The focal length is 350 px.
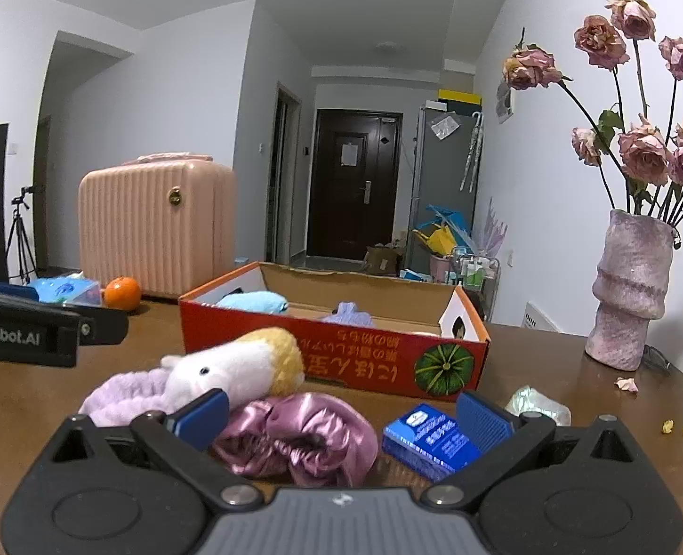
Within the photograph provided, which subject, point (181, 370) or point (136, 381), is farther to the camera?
point (136, 381)

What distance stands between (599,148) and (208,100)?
9.658 feet

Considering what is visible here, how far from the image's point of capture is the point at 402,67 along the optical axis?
155.03 inches

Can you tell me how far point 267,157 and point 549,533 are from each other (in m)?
3.614

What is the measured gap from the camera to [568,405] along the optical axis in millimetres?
321

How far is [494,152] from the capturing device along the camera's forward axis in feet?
7.354

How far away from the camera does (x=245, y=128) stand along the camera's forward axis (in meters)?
2.754

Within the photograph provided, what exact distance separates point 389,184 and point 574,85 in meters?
3.746

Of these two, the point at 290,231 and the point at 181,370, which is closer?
the point at 181,370

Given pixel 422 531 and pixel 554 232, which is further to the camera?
pixel 554 232

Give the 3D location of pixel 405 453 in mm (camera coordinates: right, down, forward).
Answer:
(48, 129, 233)

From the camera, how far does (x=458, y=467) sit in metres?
0.204

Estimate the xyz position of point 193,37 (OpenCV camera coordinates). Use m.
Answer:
(-1.326, -2.219, 2.424)

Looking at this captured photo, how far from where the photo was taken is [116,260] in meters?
0.537

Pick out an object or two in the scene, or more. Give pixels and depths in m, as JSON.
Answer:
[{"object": "small blue tissue packet", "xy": [430, 436], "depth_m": 0.235}, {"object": "fluffy lilac headband", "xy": [121, 396], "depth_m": 0.216}]

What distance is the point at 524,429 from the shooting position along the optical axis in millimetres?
75

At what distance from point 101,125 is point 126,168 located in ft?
10.985

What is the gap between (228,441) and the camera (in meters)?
0.214
